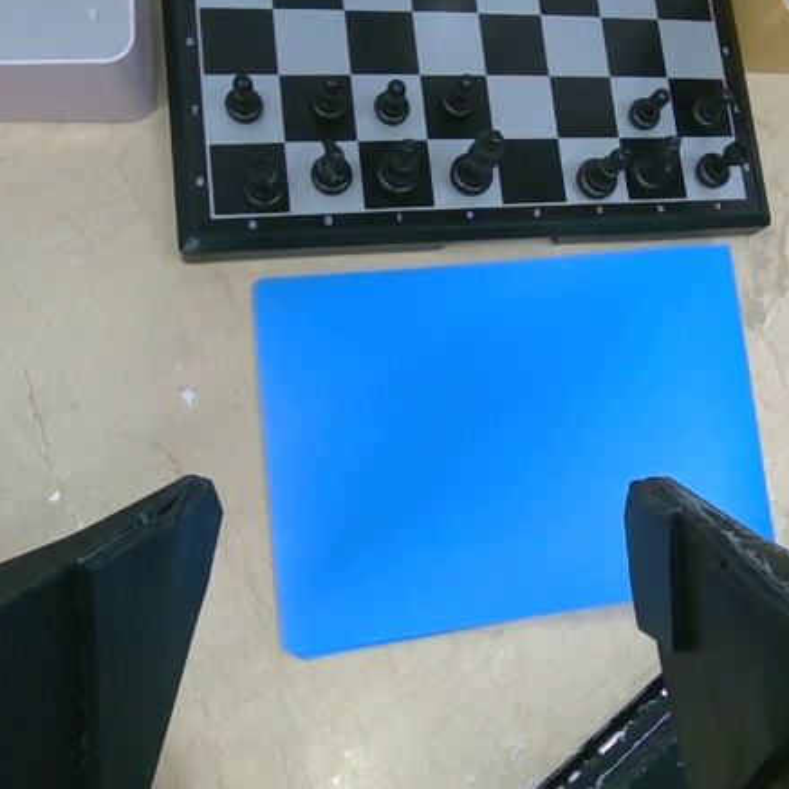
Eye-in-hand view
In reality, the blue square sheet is 0.156 metres wide.
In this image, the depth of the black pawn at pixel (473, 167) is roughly 0.345 metres.
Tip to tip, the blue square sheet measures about 0.225 metres.
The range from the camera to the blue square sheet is 0.348 metres.
